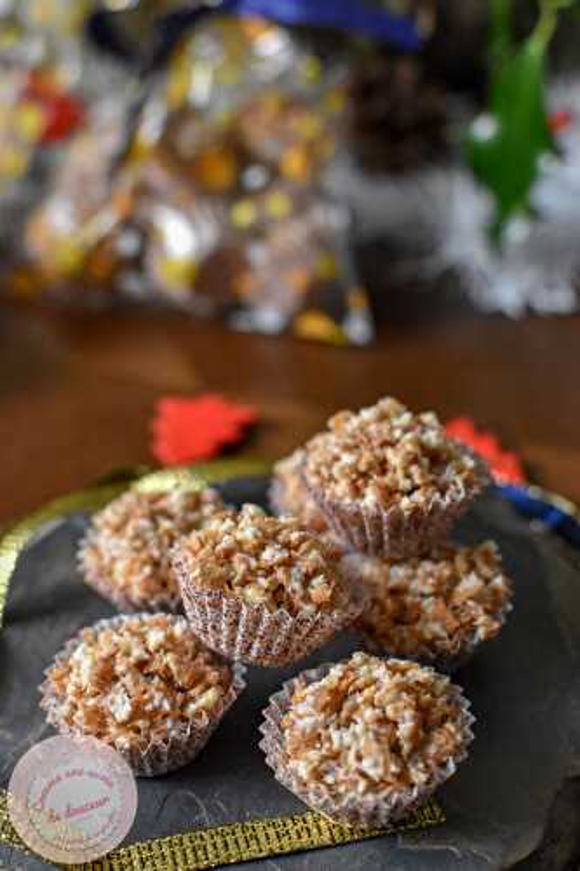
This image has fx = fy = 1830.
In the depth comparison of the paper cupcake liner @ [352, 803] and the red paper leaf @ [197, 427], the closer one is the paper cupcake liner.
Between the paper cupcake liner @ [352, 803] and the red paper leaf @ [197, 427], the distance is 19 centimeters.
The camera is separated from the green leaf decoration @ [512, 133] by 57 centimeters.
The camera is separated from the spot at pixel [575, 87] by 61 centimeters.
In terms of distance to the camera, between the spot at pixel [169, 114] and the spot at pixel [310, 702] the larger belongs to the spot at pixel [169, 114].
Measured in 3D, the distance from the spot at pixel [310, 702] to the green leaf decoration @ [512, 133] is 26 centimeters.
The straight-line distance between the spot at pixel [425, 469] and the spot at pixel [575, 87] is 26 centimeters.
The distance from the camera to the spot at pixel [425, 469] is 39 centimeters.
